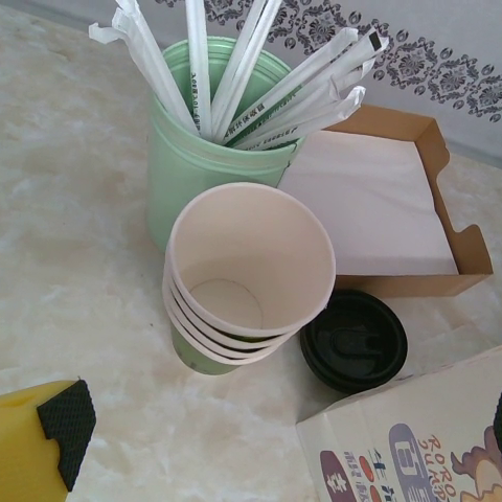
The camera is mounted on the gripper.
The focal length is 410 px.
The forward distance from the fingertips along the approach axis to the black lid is 21.8 cm.
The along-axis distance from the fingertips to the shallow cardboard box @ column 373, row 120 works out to 42.9 cm.
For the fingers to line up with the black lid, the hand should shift 5.3 cm right.
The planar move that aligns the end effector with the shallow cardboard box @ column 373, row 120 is 9.2 cm right and 0.2 cm up.
